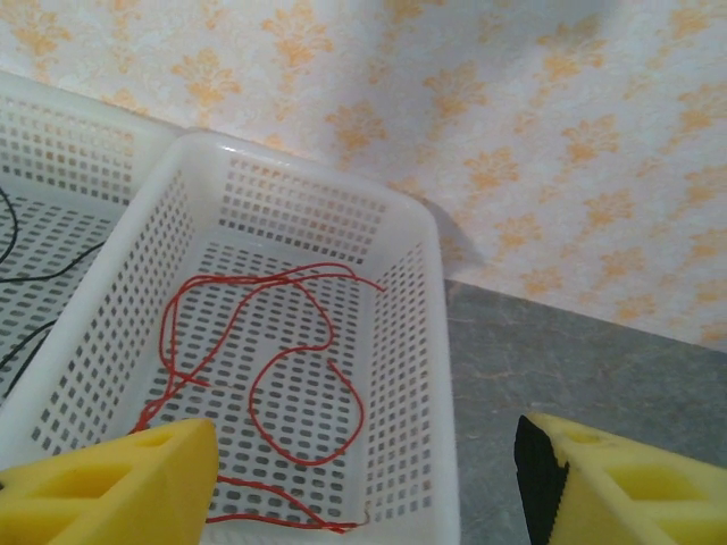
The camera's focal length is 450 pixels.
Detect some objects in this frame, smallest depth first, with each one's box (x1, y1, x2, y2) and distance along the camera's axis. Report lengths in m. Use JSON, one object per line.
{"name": "red wire", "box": [131, 262, 384, 534], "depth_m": 0.368}
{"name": "white plastic basket", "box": [0, 73, 175, 403], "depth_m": 0.436}
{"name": "white plastic basket", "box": [0, 134, 459, 545], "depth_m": 0.460}

